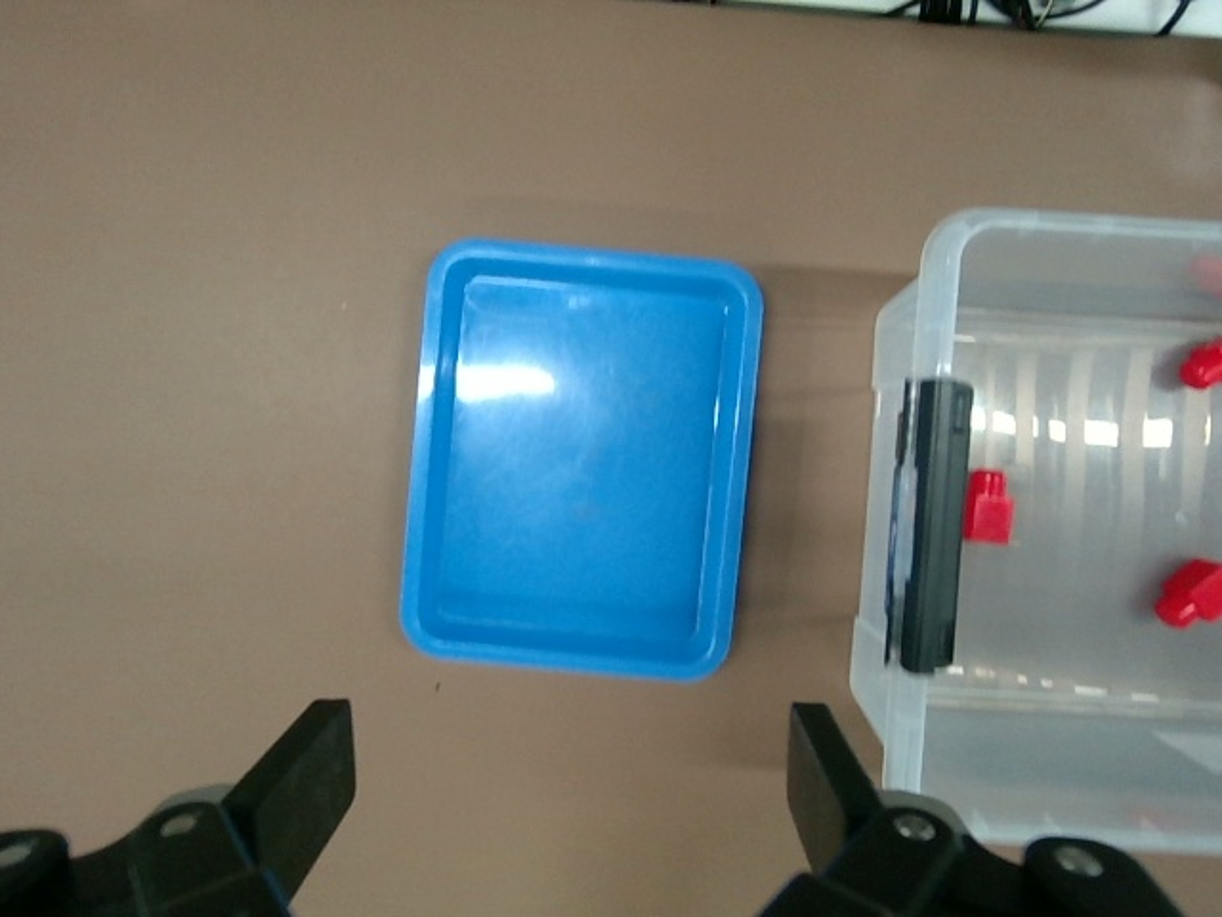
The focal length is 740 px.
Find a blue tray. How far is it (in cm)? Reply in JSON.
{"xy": [587, 396], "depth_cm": 60.7}
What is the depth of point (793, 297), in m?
0.606
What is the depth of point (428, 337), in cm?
58.0
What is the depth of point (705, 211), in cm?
60.3
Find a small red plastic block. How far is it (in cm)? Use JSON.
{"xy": [986, 511], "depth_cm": 57.7}
